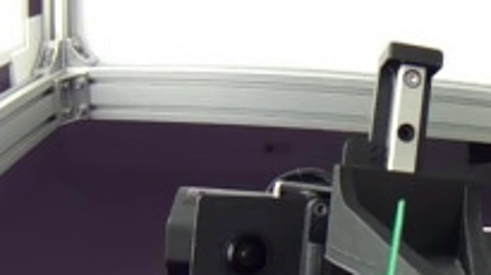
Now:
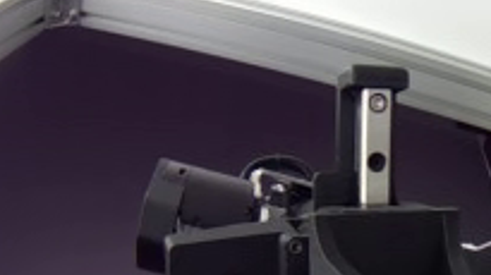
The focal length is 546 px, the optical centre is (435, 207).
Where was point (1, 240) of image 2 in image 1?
out of view
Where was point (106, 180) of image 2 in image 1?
out of view
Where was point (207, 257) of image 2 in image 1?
moved
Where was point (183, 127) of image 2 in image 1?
hidden
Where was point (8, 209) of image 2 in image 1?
out of view
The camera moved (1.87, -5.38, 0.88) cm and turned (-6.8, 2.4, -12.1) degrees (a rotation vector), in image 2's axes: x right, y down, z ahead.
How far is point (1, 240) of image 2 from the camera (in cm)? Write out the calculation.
Same point in image 1: out of view, so can't triangulate
Estimated depth ≈ 126.5 cm
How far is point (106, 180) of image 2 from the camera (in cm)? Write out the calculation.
Same point in image 1: out of view, so can't triangulate
Estimated depth ≈ 160.1 cm
